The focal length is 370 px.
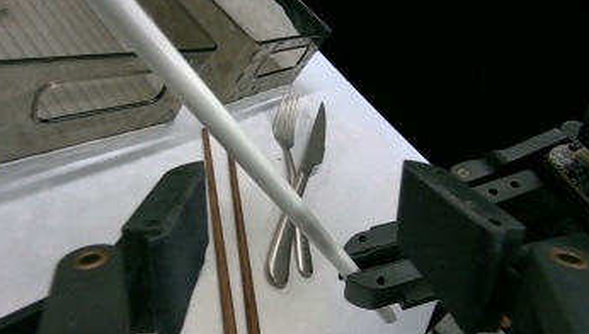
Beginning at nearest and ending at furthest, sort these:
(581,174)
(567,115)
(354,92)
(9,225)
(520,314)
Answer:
(520,314) < (581,174) < (9,225) < (354,92) < (567,115)

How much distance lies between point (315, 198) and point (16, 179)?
22.7 centimetres

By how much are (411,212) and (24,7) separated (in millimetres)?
327

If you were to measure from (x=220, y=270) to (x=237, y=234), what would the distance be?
0.034m

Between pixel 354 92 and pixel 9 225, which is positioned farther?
pixel 354 92

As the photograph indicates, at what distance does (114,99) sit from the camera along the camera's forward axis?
22.3cm

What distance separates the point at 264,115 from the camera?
0.375 m

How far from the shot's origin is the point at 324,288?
28.0 centimetres

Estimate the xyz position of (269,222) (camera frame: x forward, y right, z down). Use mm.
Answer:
(288, -20, 43)

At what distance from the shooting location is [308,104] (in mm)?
439

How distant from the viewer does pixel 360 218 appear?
1.179 feet

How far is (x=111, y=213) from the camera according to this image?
0.217 metres

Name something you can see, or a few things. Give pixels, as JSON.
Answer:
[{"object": "white chopstick", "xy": [194, 92]}]

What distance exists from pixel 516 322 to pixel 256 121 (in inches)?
12.22

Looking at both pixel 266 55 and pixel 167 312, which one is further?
pixel 266 55

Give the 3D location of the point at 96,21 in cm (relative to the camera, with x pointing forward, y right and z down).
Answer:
(30.9, -17.3, -12.7)

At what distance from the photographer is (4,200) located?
186mm

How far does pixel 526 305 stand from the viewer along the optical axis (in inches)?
2.55
